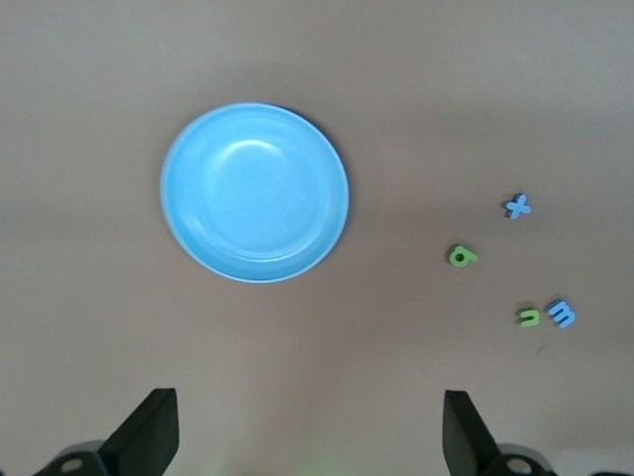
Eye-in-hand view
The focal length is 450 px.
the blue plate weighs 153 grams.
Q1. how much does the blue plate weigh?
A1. the blue plate weighs 153 grams.

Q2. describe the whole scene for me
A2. a shiny blue plate sits on a plain greyish-beige surface, left of the middle. off to the right are four small pieces shaped like letters or symbols, two blue and two green. two dark gripper fingers poke in from the bottom edge.

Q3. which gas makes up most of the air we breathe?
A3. nitrogen makes up most of the air, at about 78 percent.

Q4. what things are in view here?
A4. a blue plate, four small letter-like pieces, gripper fingers

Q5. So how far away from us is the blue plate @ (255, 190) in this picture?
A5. 51.1 cm

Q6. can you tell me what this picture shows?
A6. it shows a round blue plate and a few small blue and green letter-like pieces on a plain greyish-beige surface, with dark gripper fingers at the bottom edge.

